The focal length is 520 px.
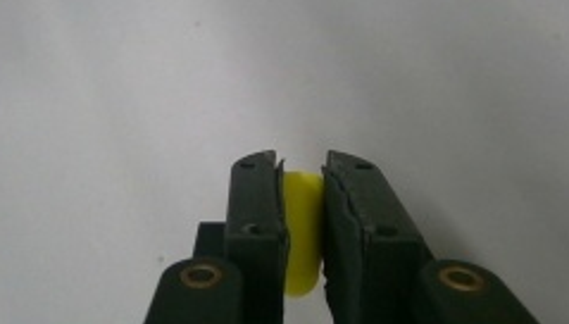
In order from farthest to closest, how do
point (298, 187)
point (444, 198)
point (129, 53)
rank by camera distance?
point (129, 53), point (444, 198), point (298, 187)

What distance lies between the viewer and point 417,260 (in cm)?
7.4

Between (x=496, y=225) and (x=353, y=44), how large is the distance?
0.210ft

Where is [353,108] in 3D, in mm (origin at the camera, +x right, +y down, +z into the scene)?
(19, -15, 149)

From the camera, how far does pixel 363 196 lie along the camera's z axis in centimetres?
8.5

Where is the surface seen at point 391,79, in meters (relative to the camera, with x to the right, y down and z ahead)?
(0.030, -0.024, 0.150)

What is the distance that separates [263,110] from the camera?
151 millimetres

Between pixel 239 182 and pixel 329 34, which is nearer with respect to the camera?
pixel 239 182

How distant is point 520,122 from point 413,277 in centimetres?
8.6

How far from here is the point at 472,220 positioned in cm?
13.6

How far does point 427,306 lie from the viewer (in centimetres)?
6.7

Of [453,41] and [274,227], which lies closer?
[274,227]

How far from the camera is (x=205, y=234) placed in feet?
0.29

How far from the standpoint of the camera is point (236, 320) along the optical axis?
61 millimetres

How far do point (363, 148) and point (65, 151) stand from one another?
88 millimetres

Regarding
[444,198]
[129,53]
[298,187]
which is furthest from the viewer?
[129,53]

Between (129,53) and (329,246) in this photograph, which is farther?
(129,53)

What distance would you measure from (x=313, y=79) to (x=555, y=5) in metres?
0.07

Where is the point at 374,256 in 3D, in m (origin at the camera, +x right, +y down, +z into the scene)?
(0.012, 0.013, 0.074)

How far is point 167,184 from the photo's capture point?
0.15 m

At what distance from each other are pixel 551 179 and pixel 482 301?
0.09m

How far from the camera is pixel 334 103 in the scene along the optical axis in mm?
150

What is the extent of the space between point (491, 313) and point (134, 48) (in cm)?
13.4
